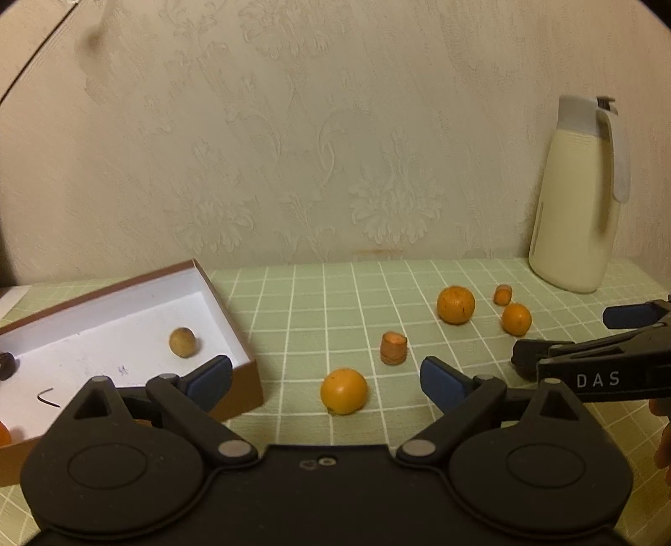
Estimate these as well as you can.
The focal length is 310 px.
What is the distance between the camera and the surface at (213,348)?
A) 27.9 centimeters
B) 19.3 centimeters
A)
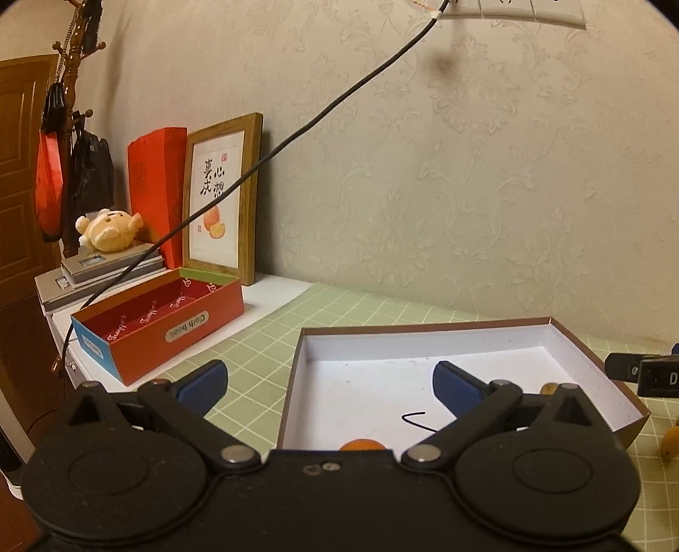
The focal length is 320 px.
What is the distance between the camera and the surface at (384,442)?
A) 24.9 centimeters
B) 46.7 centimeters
A)
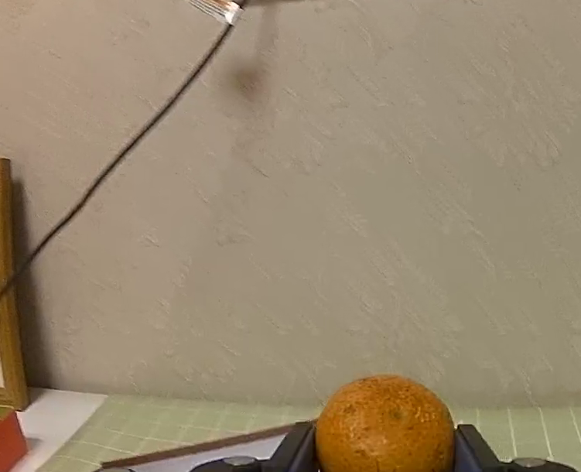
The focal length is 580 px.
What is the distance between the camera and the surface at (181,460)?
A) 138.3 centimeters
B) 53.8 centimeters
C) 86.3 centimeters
B)
